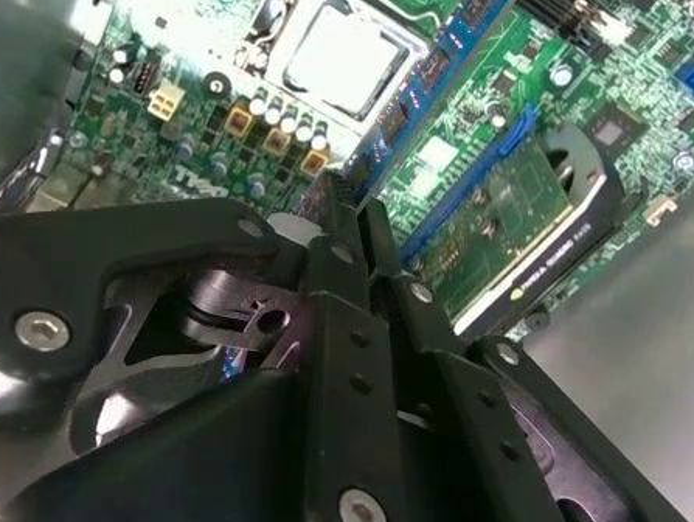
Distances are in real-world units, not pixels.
pixel <690, 86> to pixel <225, 0> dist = 178mm
pixel <455, 205> to pixel <652, 73> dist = 89mm
pixel <274, 266> to pixel <107, 67> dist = 172mm
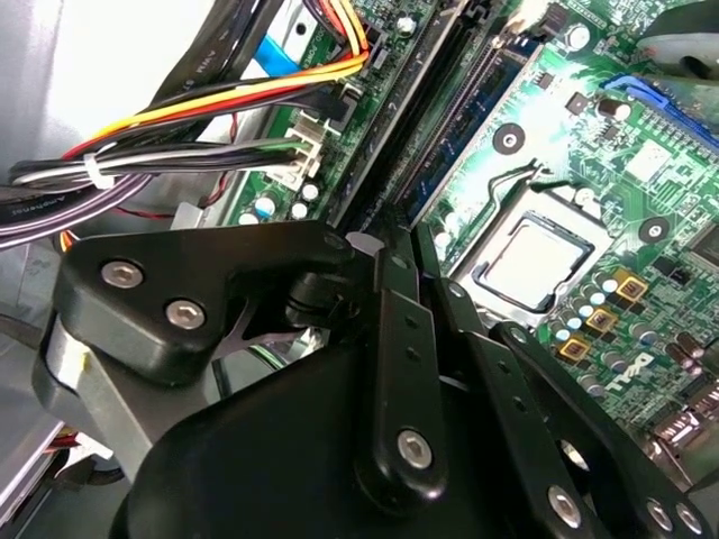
pixel <667, 514> to pixel <656, 82> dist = 122mm
pixel <43, 474> to pixel <281, 442> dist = 152mm
pixel <579, 204> to pixel <517, 219> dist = 25mm
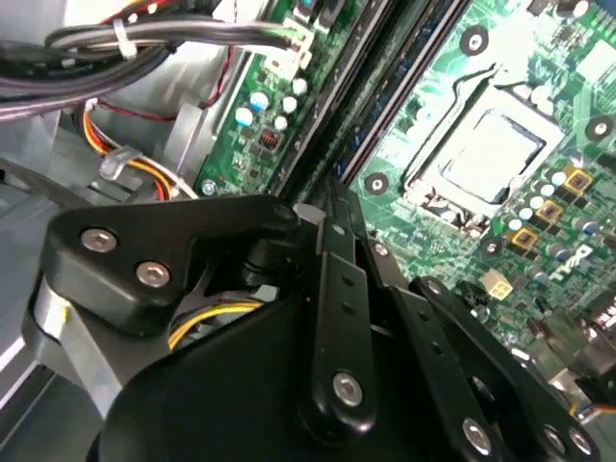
pixel <425, 392> to pixel <439, 411> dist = 5mm
pixel <93, 22> to pixel <194, 151> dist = 74mm
pixel <206, 255> to pixel <572, 111> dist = 176mm
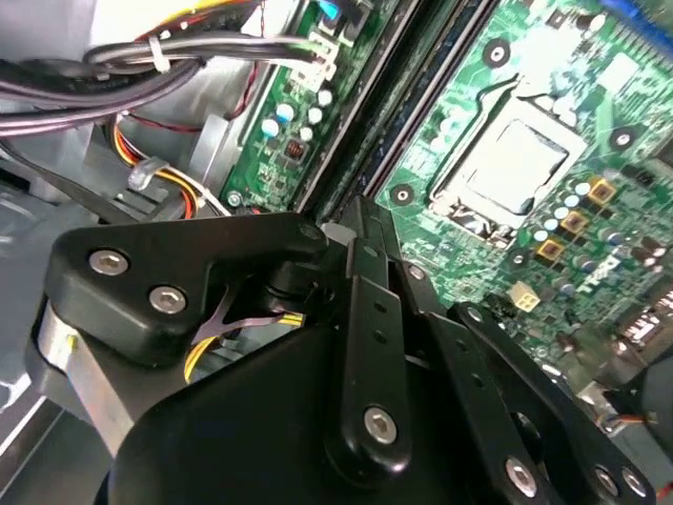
pixel <120, 85> to pixel <452, 361> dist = 133mm
pixel <389, 278> to pixel <576, 139> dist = 127mm
pixel <341, 301> to pixel <498, 249> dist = 153mm
